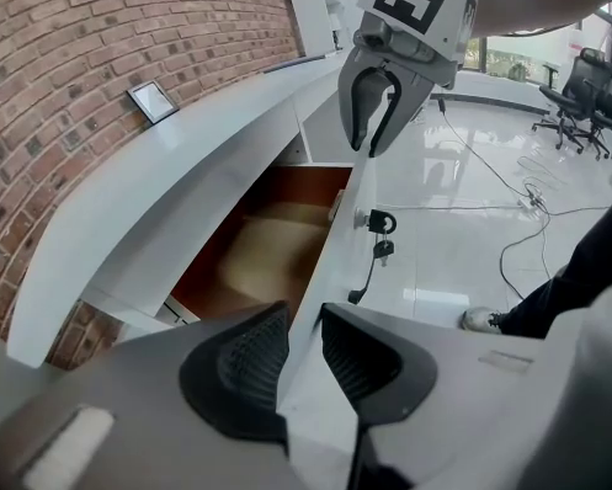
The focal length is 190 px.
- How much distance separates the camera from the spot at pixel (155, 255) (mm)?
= 115
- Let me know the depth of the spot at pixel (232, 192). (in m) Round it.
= 0.17
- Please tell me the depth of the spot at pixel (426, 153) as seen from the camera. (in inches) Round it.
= 44
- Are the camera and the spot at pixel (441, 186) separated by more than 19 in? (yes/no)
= Yes.
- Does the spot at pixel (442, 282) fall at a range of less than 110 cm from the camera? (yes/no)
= Yes.
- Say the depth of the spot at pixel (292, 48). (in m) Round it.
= 0.89
